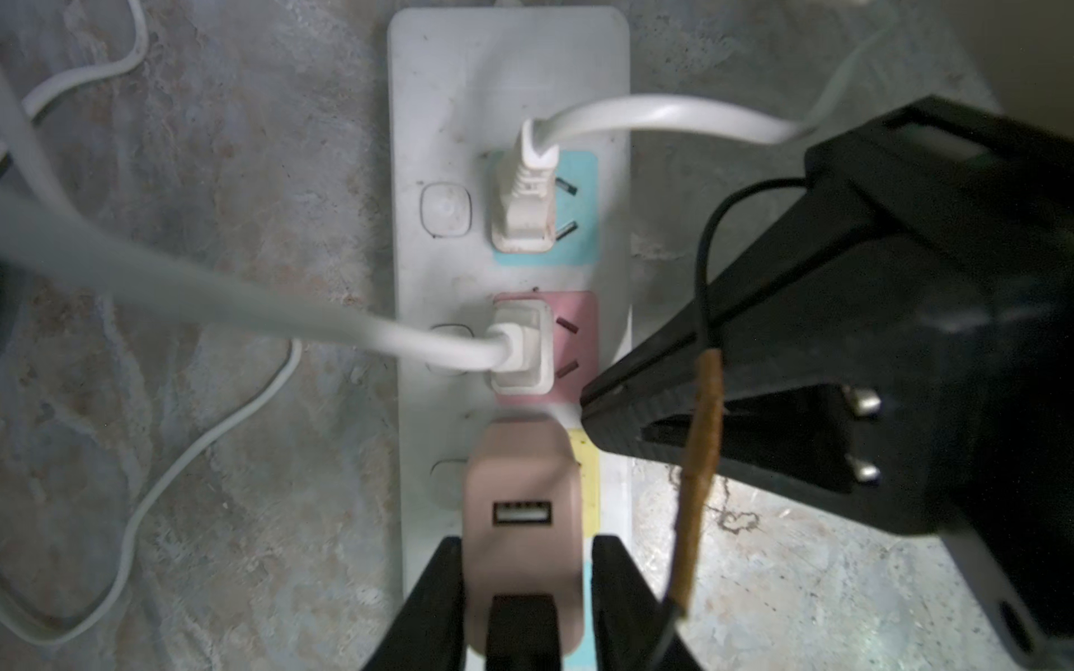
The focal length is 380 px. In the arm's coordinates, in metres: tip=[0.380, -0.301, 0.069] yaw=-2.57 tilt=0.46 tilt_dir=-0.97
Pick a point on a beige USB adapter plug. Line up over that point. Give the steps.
Beige USB adapter plug: pixel (522, 464)
Spot straight below the gripper: (532, 550)
Offset right in the image ≈ -0.002 m
Offset up in the image ≈ 0.025 m
Image right, in the arm's axes = (cos(yaw), sin(yaw)) = (cos(-2.57), sin(-2.57)) = (-0.841, -0.541)
Image up, in the arm's axes = (-sin(yaw), cos(yaw)) = (0.541, -0.841)
Move = offset right * image right + offset up * image up = -0.002 * (-0.841, -0.541) + 0.025 * (0.541, -0.841) = (0.015, -0.020) m
Target = tip + move = (0.380, -0.301) + (0.015, -0.020) = (0.395, -0.321) m
Distance to move = sqrt(0.015^2 + (-0.020)^2) = 0.025 m
Lined up already (within 0.02 m)? 0.025 >= 0.02, so no
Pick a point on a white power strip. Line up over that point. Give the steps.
White power strip: pixel (453, 117)
Spot straight below the gripper: (532, 550)
Offset right in the image ≈ -0.025 m
Offset up in the image ≈ 0.116 m
Image right, in the arm's axes = (cos(yaw), sin(yaw)) = (cos(-2.57), sin(-2.57)) = (-0.841, -0.541)
Image up, in the arm's axes = (-sin(yaw), cos(yaw)) = (0.541, -0.841)
Move = offset right * image right + offset up * image up = -0.025 * (-0.841, -0.541) + 0.116 * (0.541, -0.841) = (0.084, -0.084) m
Target = tip + move = (0.380, -0.301) + (0.084, -0.084) = (0.464, -0.385) m
Distance to move = sqrt(0.084^2 + (-0.084)^2) = 0.119 m
Lined up already (within 0.02 m)? 0.119 >= 0.02, so no
